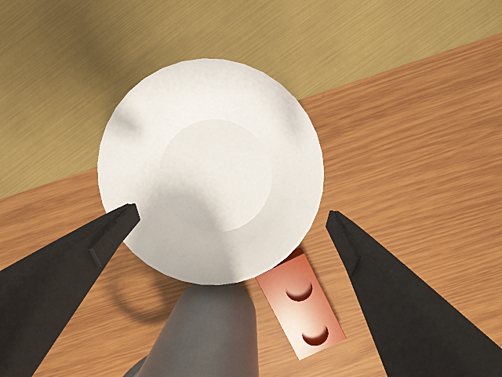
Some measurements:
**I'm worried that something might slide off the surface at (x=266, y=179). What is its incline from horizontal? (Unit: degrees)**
0

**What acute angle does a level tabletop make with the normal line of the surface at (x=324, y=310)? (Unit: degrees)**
90

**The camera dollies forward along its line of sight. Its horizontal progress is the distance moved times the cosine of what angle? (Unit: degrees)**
84

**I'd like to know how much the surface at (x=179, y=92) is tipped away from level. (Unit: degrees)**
30

